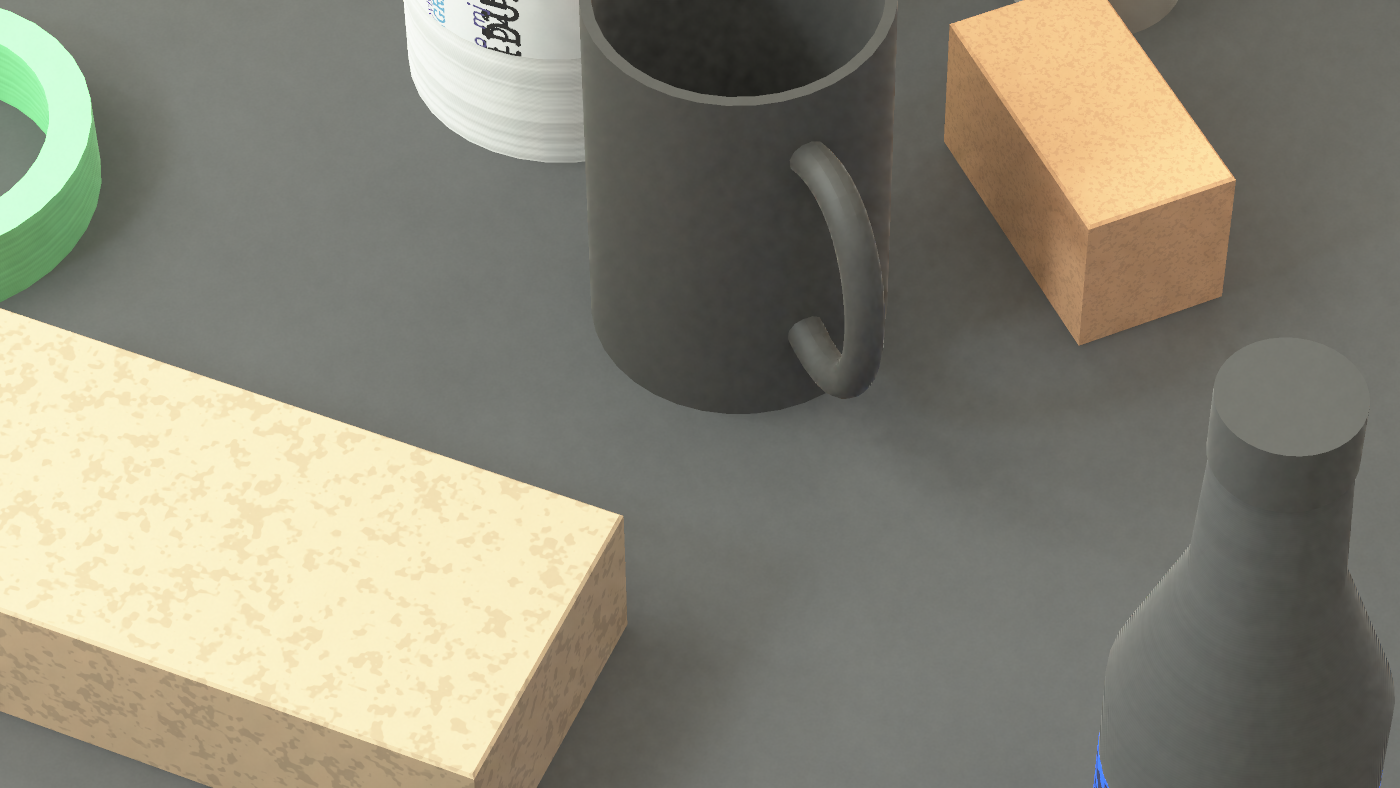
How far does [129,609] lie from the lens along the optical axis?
105.6cm

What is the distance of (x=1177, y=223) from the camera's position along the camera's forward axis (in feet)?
3.758

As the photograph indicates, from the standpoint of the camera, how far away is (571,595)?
3.471 ft

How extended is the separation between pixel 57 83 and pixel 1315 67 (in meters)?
0.346

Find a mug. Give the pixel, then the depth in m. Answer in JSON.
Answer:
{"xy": [740, 194], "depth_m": 1.089}

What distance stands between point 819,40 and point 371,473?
16.9cm

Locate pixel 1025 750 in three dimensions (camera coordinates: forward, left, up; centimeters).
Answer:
(108.2, -7.9, -8.7)

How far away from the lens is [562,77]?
118.6 centimetres

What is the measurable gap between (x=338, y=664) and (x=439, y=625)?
0.026 meters

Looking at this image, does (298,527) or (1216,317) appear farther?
(1216,317)

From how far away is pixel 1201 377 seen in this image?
45.65 inches

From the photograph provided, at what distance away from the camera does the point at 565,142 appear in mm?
1205

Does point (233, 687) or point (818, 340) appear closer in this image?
point (233, 687)

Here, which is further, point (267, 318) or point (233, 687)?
point (267, 318)

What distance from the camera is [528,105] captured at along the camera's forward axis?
119.6 cm

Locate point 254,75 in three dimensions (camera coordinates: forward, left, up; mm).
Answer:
(1234, 124, 88)

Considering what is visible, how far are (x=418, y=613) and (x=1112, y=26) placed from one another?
0.262 meters

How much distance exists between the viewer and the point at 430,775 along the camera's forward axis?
103.1 centimetres
